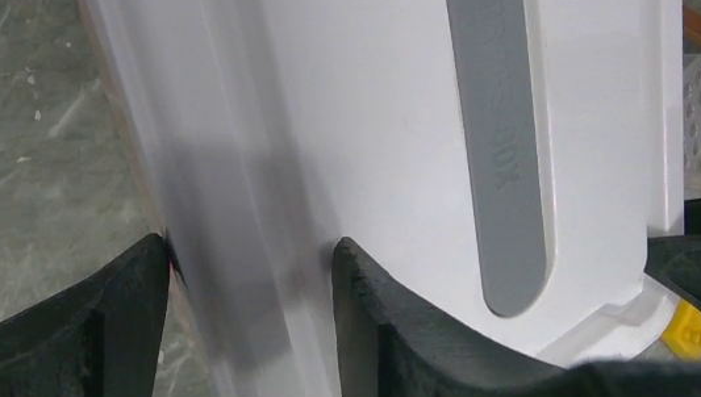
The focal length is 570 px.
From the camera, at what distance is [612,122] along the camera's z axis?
21.6 centimetres

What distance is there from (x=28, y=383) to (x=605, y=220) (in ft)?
0.700

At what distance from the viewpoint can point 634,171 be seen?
0.233 metres

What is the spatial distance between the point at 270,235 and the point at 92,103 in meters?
0.157

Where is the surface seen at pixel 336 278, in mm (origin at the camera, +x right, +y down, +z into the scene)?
(-4, 19, 135)

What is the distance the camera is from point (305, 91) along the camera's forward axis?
0.453 ft

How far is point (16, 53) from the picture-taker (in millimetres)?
225

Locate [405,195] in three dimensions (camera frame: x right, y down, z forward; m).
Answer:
(0.015, -0.001, 0.163)

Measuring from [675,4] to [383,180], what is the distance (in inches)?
5.79

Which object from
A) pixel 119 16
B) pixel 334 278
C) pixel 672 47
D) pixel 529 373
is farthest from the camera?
pixel 672 47

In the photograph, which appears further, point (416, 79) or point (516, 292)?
point (516, 292)

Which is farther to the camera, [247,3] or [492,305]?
[492,305]

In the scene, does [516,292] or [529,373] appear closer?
[529,373]

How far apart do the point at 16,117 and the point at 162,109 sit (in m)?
0.154

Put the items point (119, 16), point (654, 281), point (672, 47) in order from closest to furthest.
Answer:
point (119, 16) < point (672, 47) < point (654, 281)

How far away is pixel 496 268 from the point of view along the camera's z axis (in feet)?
0.636

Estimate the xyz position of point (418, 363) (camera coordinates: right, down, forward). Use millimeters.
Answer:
(8, 20, 70)

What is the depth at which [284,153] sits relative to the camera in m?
0.138

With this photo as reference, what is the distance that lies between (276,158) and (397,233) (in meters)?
0.046

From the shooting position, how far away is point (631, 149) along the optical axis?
0.746 ft

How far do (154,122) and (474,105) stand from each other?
0.312 feet

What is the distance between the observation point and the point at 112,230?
26.6 centimetres

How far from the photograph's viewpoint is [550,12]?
18.4 cm
